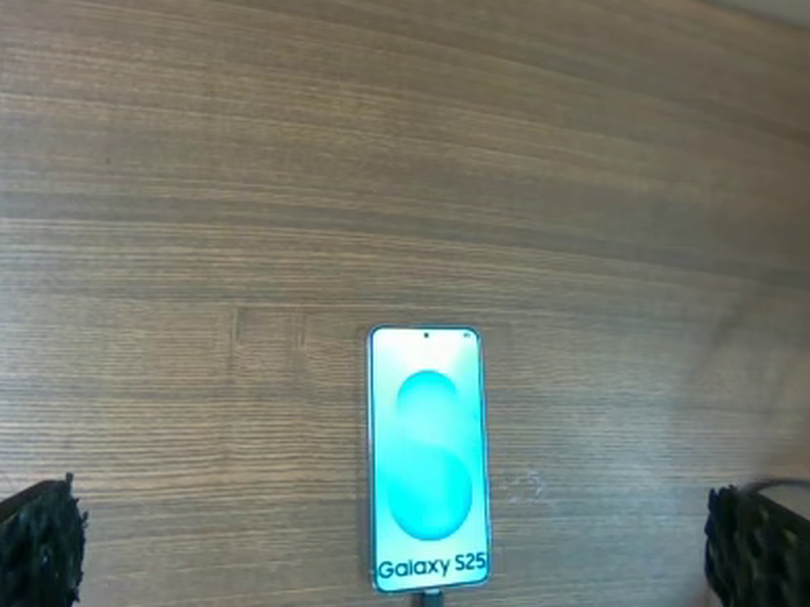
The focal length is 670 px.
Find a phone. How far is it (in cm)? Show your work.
Pixel: (427, 365)
Edges: (425, 329), (431, 588)
Span in pixels = sqrt((431 - 425)^2 + (588 - 329)^2) = 259 px
Actual span ≈ 14.4 cm
Depth = focal length * actual span / span in pixels = 670 * 14.4 / 259 = 37.3 cm
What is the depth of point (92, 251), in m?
0.351
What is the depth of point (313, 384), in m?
0.378
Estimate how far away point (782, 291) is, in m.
0.518
